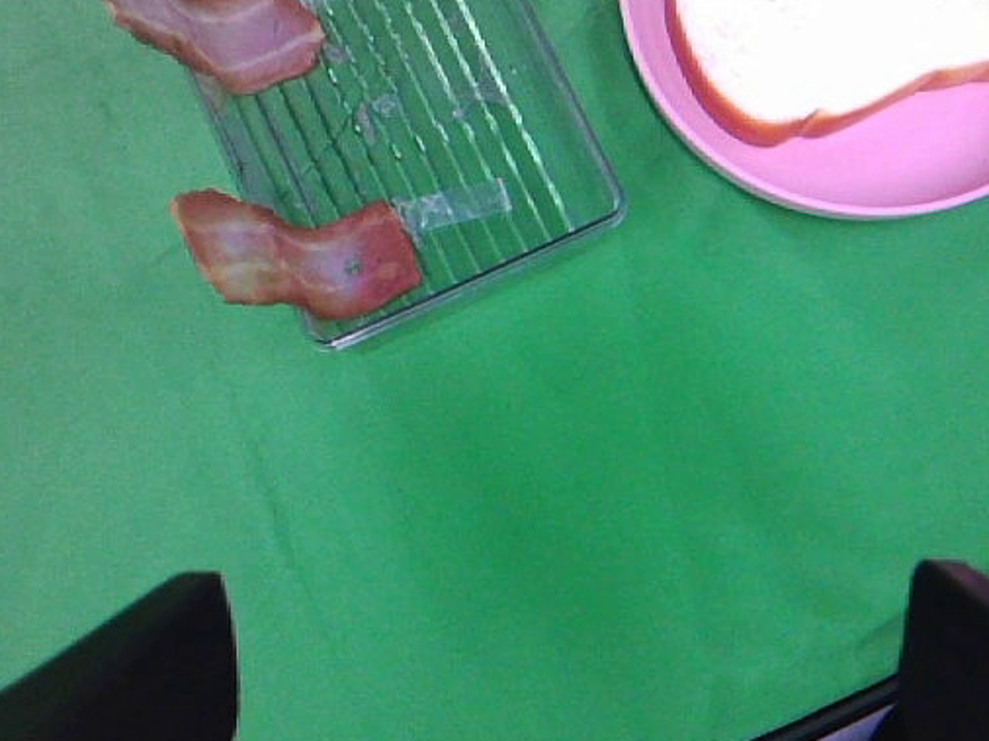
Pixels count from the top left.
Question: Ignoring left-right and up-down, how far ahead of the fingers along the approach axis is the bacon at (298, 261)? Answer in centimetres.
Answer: The bacon at (298, 261) is 27.8 centimetres ahead.

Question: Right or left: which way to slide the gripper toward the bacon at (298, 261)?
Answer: That's left.

